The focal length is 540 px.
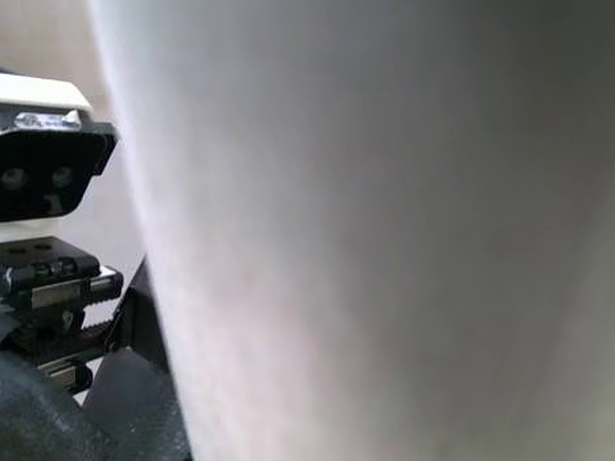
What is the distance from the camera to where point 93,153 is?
179 millimetres

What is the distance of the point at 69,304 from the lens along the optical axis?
7.30 inches

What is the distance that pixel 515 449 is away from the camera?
0.05m

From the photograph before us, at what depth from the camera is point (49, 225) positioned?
193 millimetres

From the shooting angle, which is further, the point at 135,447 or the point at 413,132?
the point at 135,447

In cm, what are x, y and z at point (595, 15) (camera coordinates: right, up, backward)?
(2.0, 1.5, -3.8)

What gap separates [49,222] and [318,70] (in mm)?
177

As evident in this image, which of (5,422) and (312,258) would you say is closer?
(312,258)

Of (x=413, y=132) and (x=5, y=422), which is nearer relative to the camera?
(x=413, y=132)

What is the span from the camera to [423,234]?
45 mm

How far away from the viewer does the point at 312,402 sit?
0.174ft

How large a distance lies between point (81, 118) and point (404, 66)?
0.520ft

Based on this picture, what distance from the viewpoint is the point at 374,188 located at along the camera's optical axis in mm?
44

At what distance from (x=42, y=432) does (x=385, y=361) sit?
12.8 centimetres

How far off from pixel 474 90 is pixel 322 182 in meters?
0.01

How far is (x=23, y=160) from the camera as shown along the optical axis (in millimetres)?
165

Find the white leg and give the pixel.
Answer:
(410,264)

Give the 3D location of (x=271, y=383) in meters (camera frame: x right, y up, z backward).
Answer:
(-0.004, -0.016, -0.054)
